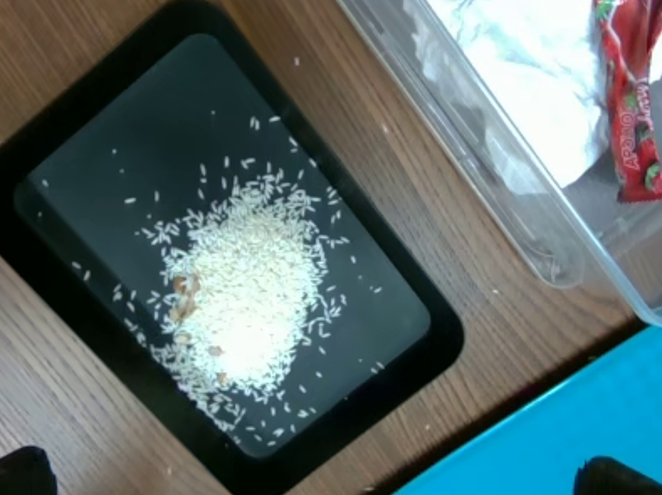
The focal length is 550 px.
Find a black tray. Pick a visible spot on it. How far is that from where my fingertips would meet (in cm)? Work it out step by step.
Where the fingertips would meet: at (314, 479), depth ≈ 9.5 cm
Black tray: at (153, 116), depth ≈ 34.1 cm
Forward = object depth - fingertip depth = 34.1 - 9.5 = 24.6 cm
Right of the fingertips ≈ -10.3 cm
Down from the fingertips ≈ -14.0 cm
Total distance = √(forward² + right² + down²) = √(24.6² + (-10.3)² + (-14.0)²) = 30.1 cm
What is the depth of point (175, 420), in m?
0.38
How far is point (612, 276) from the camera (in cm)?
28.2
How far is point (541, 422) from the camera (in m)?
0.41
